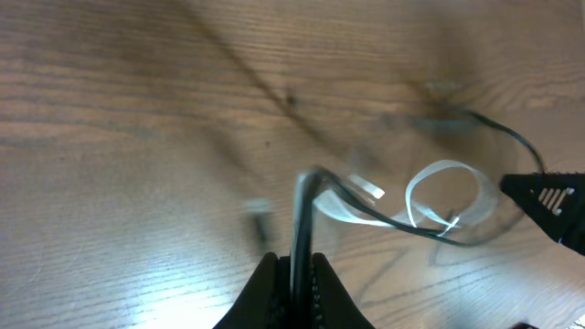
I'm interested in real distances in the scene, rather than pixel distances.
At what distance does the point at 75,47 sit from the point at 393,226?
15.64 inches

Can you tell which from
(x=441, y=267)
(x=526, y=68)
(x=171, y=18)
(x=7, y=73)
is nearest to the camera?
(x=7, y=73)

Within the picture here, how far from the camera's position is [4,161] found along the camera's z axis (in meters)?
0.227

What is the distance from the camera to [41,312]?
0.234m

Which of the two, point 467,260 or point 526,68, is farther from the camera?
point 526,68

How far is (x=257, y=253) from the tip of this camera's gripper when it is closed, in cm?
23.1

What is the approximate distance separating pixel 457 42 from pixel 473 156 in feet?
0.612

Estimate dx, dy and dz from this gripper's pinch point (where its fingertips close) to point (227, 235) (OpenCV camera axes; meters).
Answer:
(-0.068, 0.038, 0.206)

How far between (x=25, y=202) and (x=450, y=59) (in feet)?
1.799

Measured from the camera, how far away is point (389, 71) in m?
0.406

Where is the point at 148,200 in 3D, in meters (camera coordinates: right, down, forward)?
(-0.134, 0.032, 0.270)

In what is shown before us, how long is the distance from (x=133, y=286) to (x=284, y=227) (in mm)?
154

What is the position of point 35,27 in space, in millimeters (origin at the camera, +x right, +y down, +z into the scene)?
(-209, -111, 237)

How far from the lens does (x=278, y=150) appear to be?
32.9 cm

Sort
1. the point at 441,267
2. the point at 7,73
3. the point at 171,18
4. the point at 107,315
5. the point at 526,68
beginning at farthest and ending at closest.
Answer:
the point at 526,68
the point at 441,267
the point at 171,18
the point at 107,315
the point at 7,73

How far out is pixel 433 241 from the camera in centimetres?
43.4

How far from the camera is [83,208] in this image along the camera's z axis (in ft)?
0.814

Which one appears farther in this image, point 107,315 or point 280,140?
point 280,140

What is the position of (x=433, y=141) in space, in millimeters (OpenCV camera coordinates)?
(207, -36, 441)

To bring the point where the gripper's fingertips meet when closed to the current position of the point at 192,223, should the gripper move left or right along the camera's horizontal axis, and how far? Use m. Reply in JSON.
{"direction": "left", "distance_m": 0.098}

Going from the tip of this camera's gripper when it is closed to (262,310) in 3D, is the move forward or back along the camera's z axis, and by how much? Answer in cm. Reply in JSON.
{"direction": "back", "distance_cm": 3.1}

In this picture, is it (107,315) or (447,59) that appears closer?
(107,315)

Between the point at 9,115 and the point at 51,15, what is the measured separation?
0.088m

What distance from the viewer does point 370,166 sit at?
386 mm

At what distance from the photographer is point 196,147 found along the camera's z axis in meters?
0.290

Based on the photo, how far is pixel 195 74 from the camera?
291 millimetres

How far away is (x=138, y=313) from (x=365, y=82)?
0.355 m
